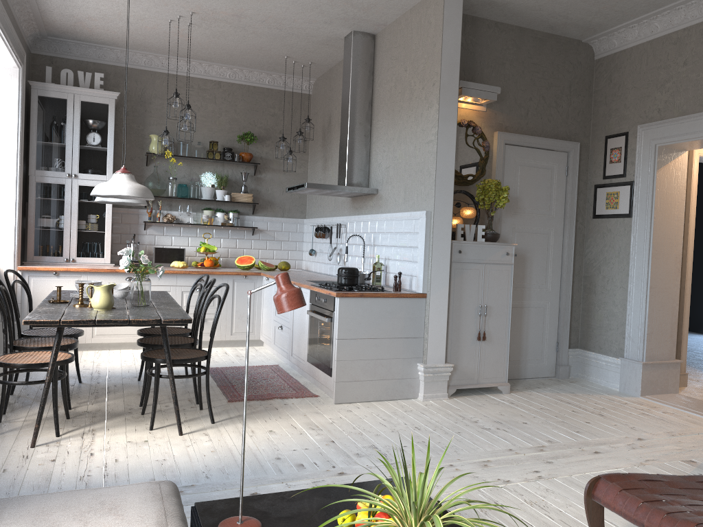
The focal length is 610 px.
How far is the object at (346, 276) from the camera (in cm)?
487.3
